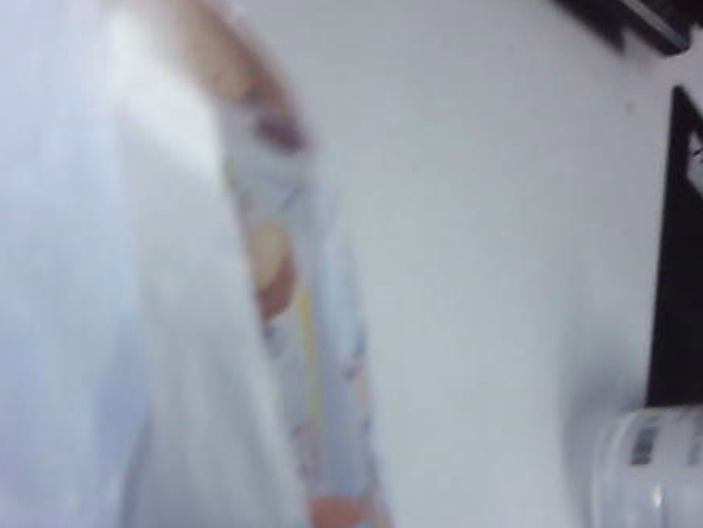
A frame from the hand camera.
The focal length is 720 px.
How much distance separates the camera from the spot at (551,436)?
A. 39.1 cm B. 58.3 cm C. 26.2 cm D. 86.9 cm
C. 26.2 cm

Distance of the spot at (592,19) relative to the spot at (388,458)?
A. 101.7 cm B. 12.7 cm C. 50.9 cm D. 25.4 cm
D. 25.4 cm

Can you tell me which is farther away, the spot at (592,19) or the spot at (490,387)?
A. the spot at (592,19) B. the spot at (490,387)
A. the spot at (592,19)

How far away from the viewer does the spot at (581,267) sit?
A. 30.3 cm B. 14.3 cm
A. 30.3 cm

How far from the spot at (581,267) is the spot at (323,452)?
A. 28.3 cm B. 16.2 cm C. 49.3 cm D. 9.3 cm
B. 16.2 cm

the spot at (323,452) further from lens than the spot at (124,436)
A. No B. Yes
B. Yes

